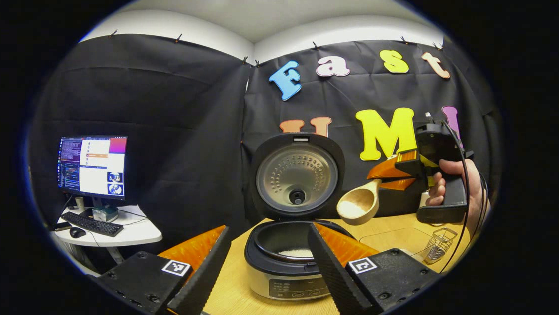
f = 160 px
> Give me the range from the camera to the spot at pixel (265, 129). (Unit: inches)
39 inches.
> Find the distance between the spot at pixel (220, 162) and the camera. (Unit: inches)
36 inches.
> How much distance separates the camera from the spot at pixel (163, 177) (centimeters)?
69 centimeters.
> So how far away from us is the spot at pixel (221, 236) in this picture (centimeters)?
12 centimeters.
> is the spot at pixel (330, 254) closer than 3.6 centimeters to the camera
Nope.
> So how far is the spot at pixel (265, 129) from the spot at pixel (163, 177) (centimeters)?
69 centimeters.
